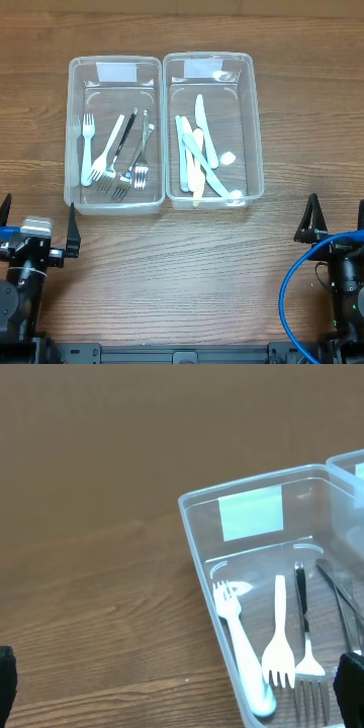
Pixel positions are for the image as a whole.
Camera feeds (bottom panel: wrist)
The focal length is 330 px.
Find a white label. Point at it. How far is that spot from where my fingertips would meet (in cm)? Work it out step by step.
Where the fingertips would meet: pixel (174, 663), depth ~ 9.5 cm
White label: pixel (250, 515), depth ~ 42.0 cm
Forward = object depth - fingertip depth = 42.0 - 9.5 = 32.5 cm
Right of the fingertips ~ 9.3 cm
Down from the fingertips ~ -7.4 cm
Total distance = sqrt(forward**2 + right**2 + down**2) = sqrt(32.5**2 + 9.3**2 + (-7.4)**2) = 34.6 cm
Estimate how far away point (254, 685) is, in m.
0.264
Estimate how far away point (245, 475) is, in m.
0.597
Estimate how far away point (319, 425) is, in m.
0.562
